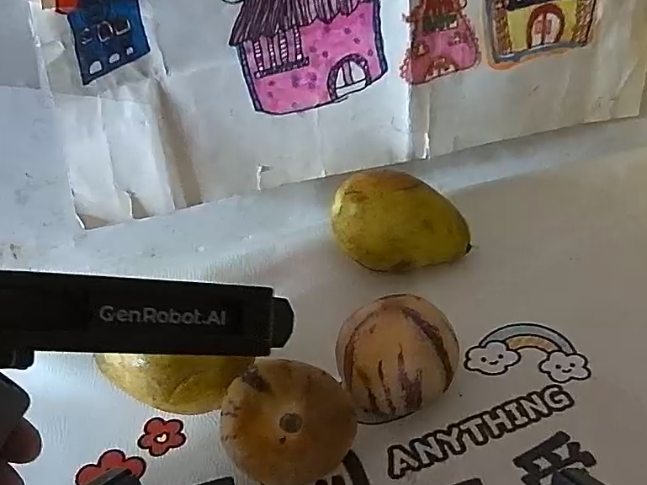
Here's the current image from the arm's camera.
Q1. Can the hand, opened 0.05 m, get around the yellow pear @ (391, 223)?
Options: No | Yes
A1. No

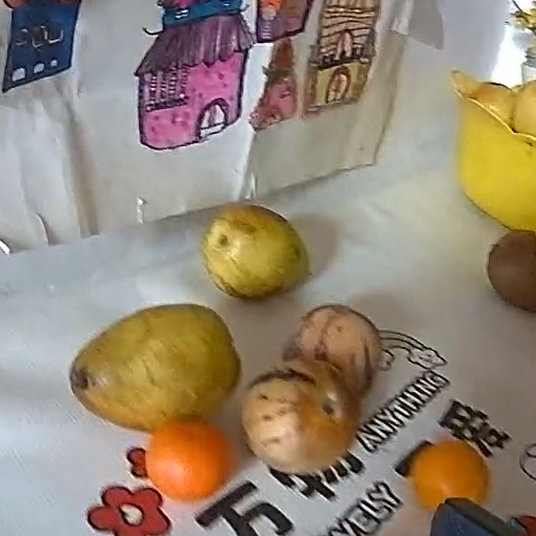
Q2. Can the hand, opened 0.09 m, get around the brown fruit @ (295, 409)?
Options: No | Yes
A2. Yes

